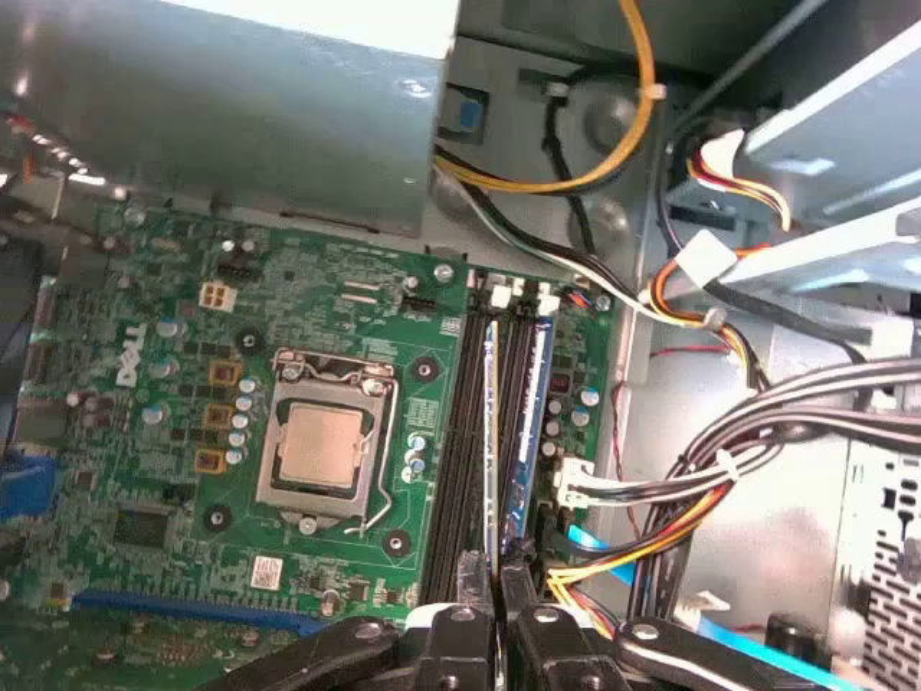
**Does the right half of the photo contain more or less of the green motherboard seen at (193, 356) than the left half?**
less

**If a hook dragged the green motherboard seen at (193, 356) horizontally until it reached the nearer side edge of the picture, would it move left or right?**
left

